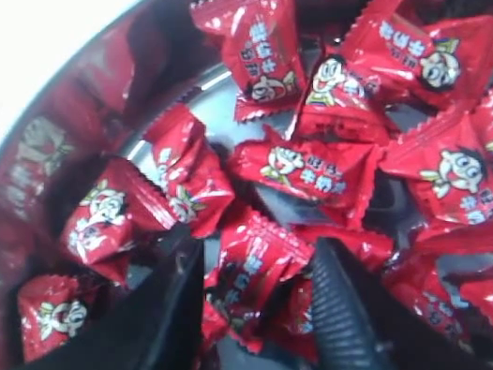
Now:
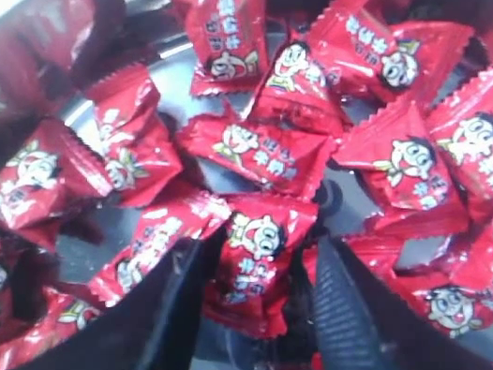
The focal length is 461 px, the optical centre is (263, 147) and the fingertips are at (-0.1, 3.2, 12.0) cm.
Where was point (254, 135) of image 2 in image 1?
[298, 154]
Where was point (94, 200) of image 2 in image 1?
[160, 234]
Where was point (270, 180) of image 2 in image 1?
[320, 197]
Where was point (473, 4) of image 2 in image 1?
out of view
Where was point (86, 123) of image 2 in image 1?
[146, 157]
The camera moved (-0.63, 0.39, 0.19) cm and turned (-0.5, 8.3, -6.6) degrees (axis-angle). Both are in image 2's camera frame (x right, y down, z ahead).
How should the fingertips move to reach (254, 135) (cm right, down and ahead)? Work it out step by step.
Match in image 1: (298, 154)
Lens distortion: small
Corrected for the turn = (298, 154) rotated by (0.5, -8.3, 6.6) degrees = (230, 150)
Shift in x = 230 - 254 = -24 px
Pixels from centre = 230 - 263 = -33 px
Depth = (focal length * move right - pixels from centre * move ahead) / shift = (461 * (-0.63) - (-33) * 0.19) / (-24) = (-290.43 - (-6.27)) / (-24) = -284.16 / (-24) = 11.8 cm
Right of the camera = (x - centre x) * depth / focal length = (254 - 263) * 11.8 / 461 = -0.2 cm
Down from the camera = (y - centre y) * depth / focal length = (135 - 147) * 11.8 / 461 = -0.3 cm
Offset = (right, down, depth) - fingertips = (-0.2, -0.3, 11.8) - (-0.1, 3.2, 12.0) = (-0.1, -3.5, -0.2) cm
Between the fingers? no
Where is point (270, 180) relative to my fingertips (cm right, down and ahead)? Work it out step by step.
Match in image 1: (320, 197)
Lens distortion: small
Corrected for the turn = (320, 197) rotated by (0.5, -8.3, 6.6) degrees = (247, 195)
Shift in x = 247 - 270 = -23 px
Pixels from centre = 247 - 263 = -16 px
Depth = (focal length * move right - pixels from centre * move ahead) / shift = (461 * (-0.63) - (-16) * 0.19) / (-23) = (-290.43 - (-3.04)) / (-23) = -287.39 / (-23) = 12.5 cm
Right of the camera = (x - centre x) * depth / focal length = (270 - 263) * 12.5 / 461 = 0.2 cm
Down from the camera = (y - centre y) * depth / focal length = (180 - 147) * 12.5 / 461 = 0.9 cm
Offset = (right, down, depth) - fingertips = (0.2, 0.9, 12.5) - (-0.1, 3.2, 12.0) = (0.3, -2.3, 0.5) cm
Between the fingers? no
